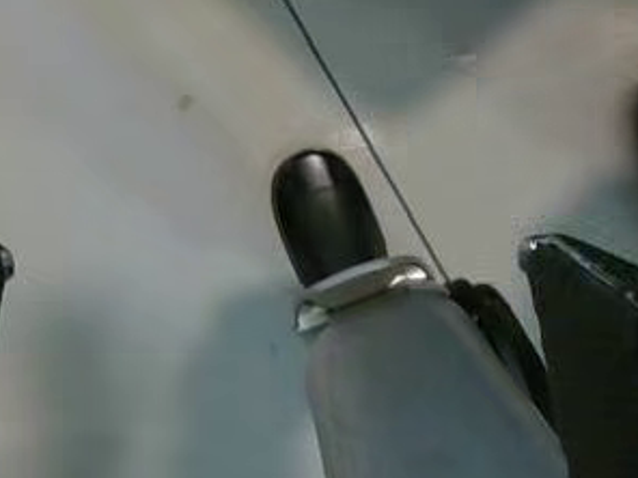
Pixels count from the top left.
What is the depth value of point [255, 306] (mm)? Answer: 670 millimeters
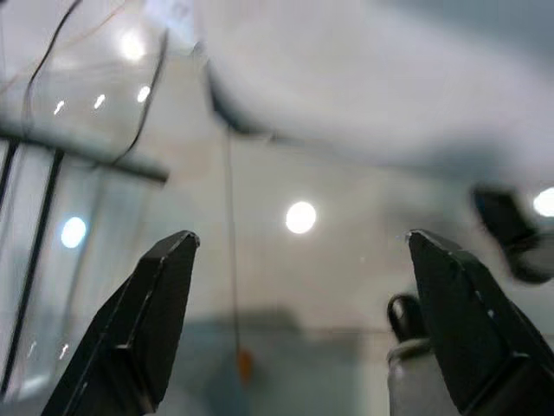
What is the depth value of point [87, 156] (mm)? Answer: 861 millimeters
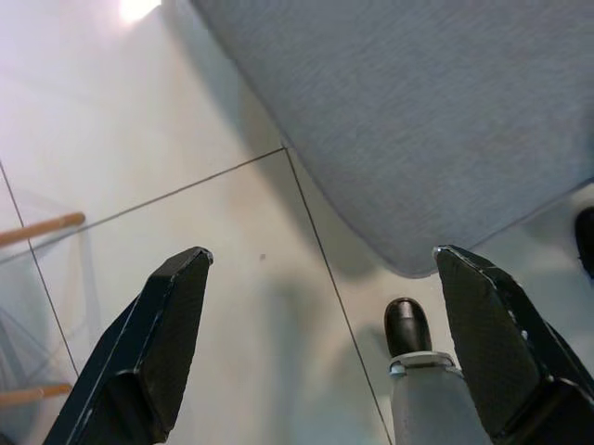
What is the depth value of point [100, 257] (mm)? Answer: 735 millimeters
